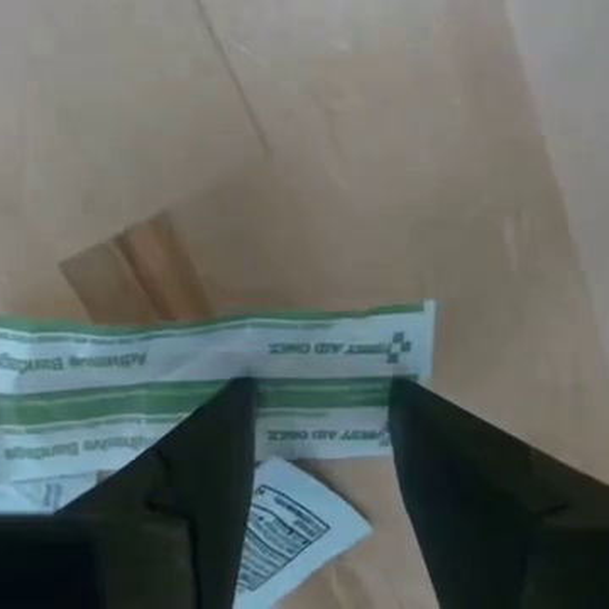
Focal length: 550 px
From the wrist camera, does the white printed packet @ <85, 388> show up left or right of the gripper?
A. left
B. right
A. left
State the gripper-frame displacement from the fingertips to the small white packet @ <307, 525>.
A. left 0 cm; up 3 cm; back 0 cm
B. left 0 cm; down 3 cm; back 0 cm
B. left 0 cm; down 3 cm; back 0 cm
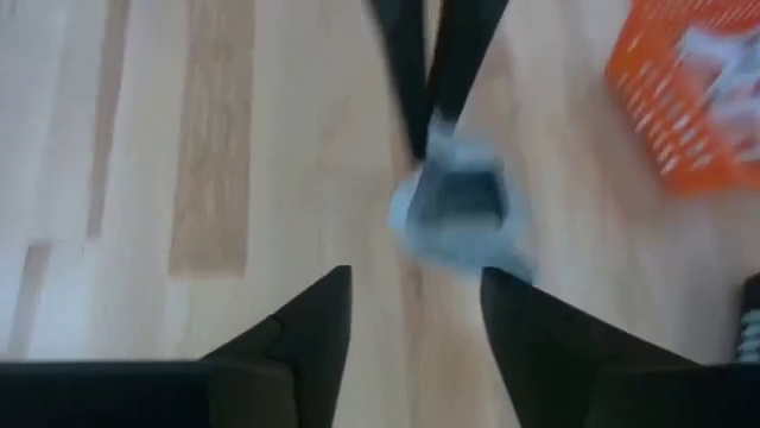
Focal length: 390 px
From the wrist camera, does the orange bin @ <697, 165> show up left or right of the gripper?
A. left
B. right
B. right
